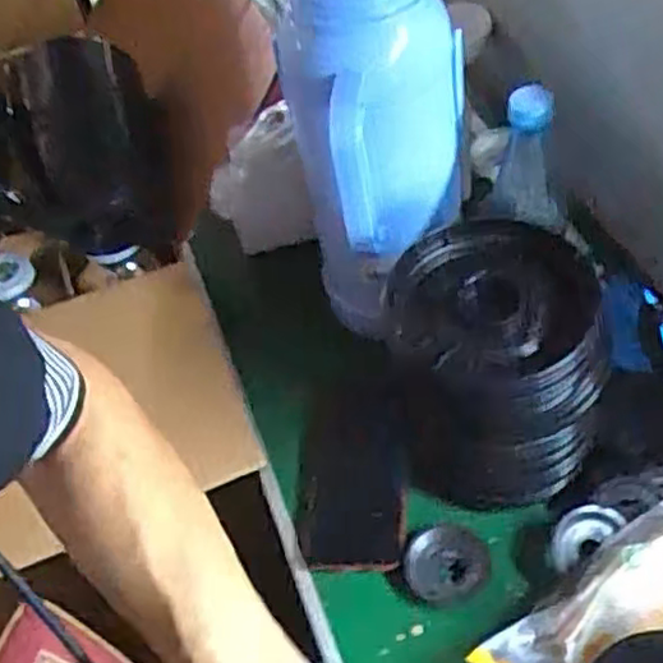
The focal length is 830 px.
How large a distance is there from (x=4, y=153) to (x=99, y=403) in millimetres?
454

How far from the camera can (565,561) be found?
23.18 inches

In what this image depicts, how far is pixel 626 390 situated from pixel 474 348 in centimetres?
18.9

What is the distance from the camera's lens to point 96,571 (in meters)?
0.43

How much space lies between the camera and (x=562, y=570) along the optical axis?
1.925ft

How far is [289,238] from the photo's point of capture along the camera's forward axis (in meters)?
0.83

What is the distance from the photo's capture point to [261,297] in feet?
2.87

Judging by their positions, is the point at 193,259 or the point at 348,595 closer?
the point at 348,595

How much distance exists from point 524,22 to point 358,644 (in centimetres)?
56.9

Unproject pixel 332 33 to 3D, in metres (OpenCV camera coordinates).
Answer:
(0.001, -0.206, 0.569)

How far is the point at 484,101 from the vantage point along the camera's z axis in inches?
34.02

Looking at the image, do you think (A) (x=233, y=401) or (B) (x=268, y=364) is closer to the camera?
(A) (x=233, y=401)

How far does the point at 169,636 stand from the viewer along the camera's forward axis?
1.323 feet

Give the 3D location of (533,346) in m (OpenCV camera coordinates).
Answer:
(0.130, 0.010, 0.531)

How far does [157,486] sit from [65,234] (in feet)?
1.40

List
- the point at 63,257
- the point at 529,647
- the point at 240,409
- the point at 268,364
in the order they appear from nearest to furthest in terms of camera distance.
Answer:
the point at 529,647
the point at 240,409
the point at 63,257
the point at 268,364

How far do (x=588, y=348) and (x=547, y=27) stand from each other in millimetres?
395

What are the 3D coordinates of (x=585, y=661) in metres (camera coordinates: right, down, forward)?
(0.156, 0.202, 0.511)

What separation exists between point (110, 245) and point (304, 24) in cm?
32.0

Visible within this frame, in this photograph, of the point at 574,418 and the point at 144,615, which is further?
the point at 574,418

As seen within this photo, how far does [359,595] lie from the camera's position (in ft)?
2.01

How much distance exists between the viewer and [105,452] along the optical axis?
439mm

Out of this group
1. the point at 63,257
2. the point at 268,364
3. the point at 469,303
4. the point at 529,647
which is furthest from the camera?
the point at 268,364
